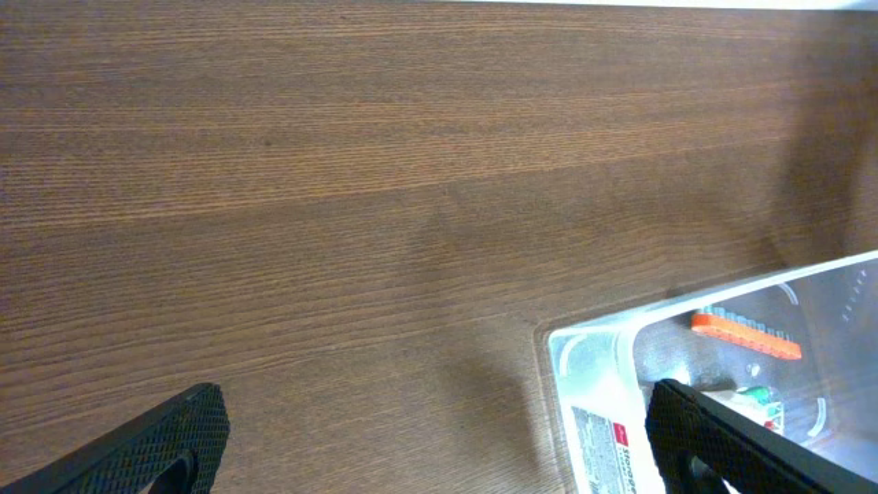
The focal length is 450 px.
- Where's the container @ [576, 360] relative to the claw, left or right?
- Right
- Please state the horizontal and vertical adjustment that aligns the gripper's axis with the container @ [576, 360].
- Right: 3.6 in / down: 5.0 in
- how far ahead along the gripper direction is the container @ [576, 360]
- 6.5 in
